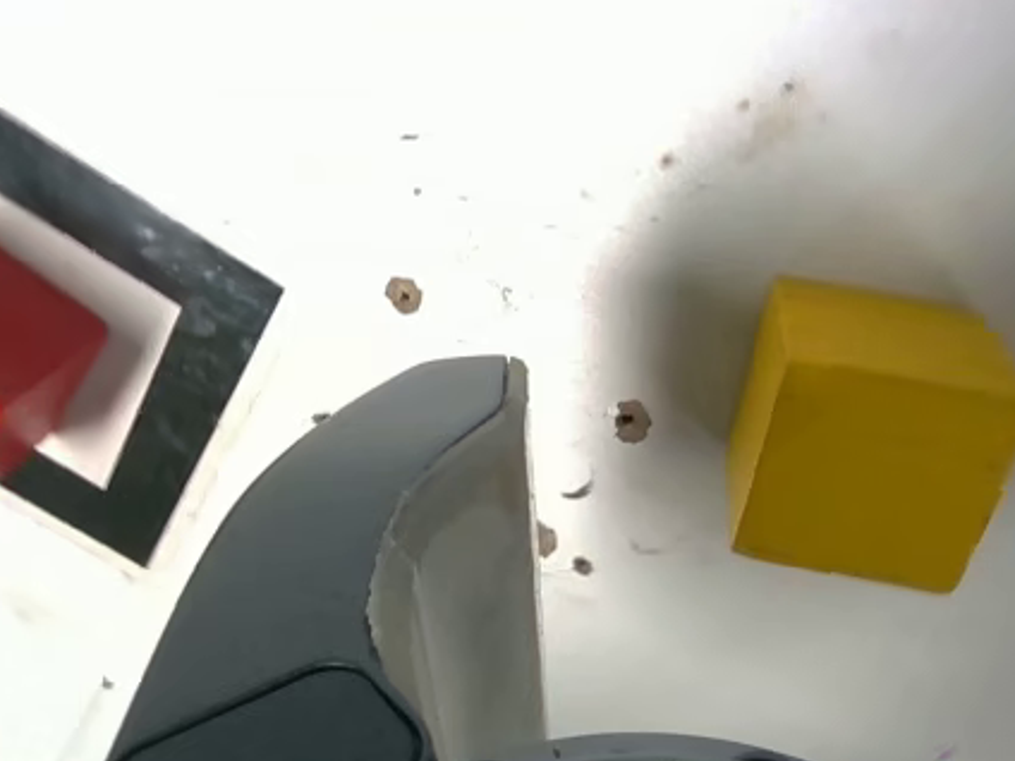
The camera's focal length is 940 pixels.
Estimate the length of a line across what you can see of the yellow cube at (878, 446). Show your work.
True size: about 5.3 cm
Opposite edges: (854, 575), (907, 298)
Size in the image = sqrt((907 - 854)^2 + (575 - 298)^2) = 282 px
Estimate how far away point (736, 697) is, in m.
0.238
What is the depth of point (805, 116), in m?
0.165
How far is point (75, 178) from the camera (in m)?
0.196
